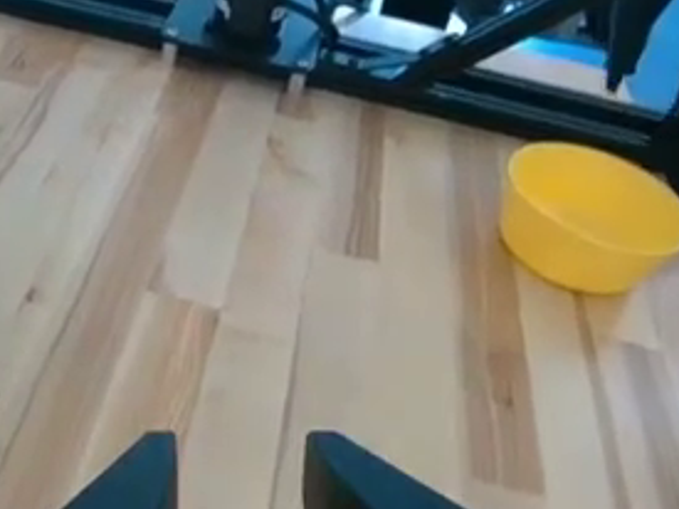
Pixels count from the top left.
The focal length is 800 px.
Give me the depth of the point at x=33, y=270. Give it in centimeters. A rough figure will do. 43 centimeters
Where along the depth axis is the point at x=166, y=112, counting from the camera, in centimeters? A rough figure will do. 60 centimeters
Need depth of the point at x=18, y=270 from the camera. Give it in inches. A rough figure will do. 17 inches
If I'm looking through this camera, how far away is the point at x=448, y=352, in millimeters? 474 millimeters
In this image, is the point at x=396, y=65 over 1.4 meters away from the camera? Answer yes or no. No
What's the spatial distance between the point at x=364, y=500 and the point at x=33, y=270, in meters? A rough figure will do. 0.39 meters
